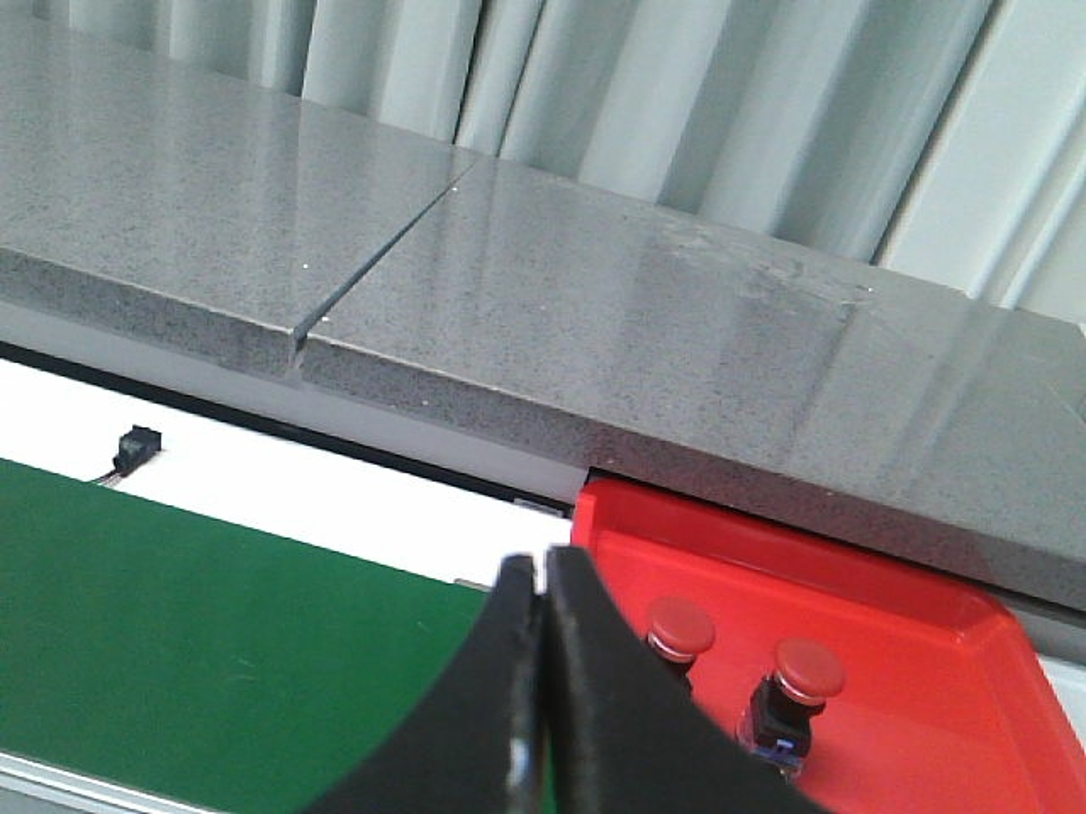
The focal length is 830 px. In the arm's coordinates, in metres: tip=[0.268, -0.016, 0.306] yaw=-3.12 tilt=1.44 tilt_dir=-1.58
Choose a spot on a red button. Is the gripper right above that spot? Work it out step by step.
Red button: pixel (808, 669)
Spot straight below the gripper: below the image
Gap right in the image ≈ 0.181 m
Gap up in the image ≈ 0.224 m
Image right, in the arm's axes = (cos(yaw), sin(yaw)) = (cos(-3.12), sin(-3.12)) = (-1.000, -0.022)
Image up, in the arm's axes = (-sin(yaw), cos(yaw)) = (0.022, -1.000)
Move = gap right × image right + gap up × image up = 0.181 × (-1.000, -0.022) + 0.224 × (0.022, -1.000) = (-0.176, -0.228) m
Goal = tip + move = (0.268, -0.016) + (-0.176, -0.228) = (0.092, -0.244) m
Length of the move = √((-0.176)² + (-0.228)²) = 0.288 m
Lined up (within 0.02 m)? 0.288 ≥ 0.02, so no
